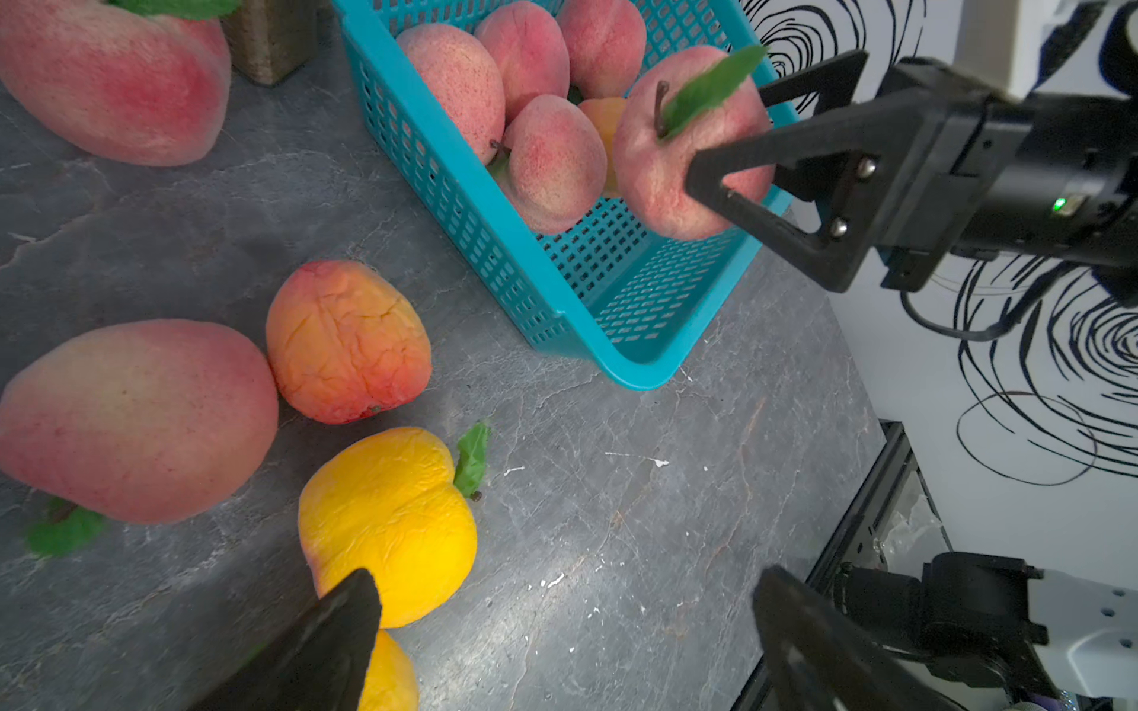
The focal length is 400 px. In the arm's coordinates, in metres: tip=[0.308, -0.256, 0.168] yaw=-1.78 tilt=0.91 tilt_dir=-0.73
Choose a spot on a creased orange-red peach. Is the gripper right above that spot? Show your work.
Creased orange-red peach: pixel (349, 346)
Spot straight below the gripper: (450, 542)
Offset right in the image ≈ -0.048 m
Offset up in the image ≈ 0.075 m
Image right, in the arm's axes = (cos(yaw), sin(yaw)) = (cos(-1.78), sin(-1.78)) = (-0.208, -0.978)
Image up, in the arm's axes = (-sin(yaw), cos(yaw)) = (0.978, -0.208)
Move = offset right × image right + offset up × image up = -0.048 × (-0.208, -0.978) + 0.075 × (0.978, -0.208) = (0.083, 0.031) m
Target = tip + move = (0.308, -0.256) + (0.083, 0.031) = (0.391, -0.225) m
Length of the move = √(0.083² + 0.031²) = 0.089 m
Lined up (within 0.02 m)? 0.089 ≥ 0.02, so no
